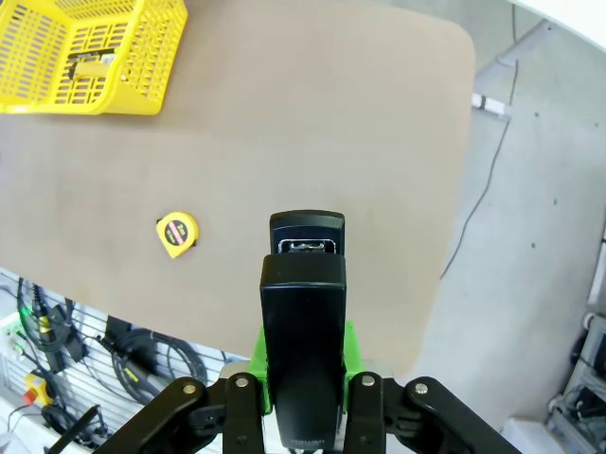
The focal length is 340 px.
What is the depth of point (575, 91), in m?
1.242
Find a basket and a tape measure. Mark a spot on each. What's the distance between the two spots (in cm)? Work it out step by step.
Basket: pixel (129, 38), depth ≈ 29.7 cm
Tape measure: pixel (177, 227), depth ≈ 48.8 cm
Gap across the image ≈ 20.3 cm
Depth gap = 48.8 - 29.7 = 19.1 cm
Total distance = sqrt(gap across the image^2 + depth gap^2) = sqrt(20.3^2 + 19.1^2) = 27.9 cm
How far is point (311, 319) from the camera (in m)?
0.100
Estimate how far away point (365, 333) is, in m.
0.502
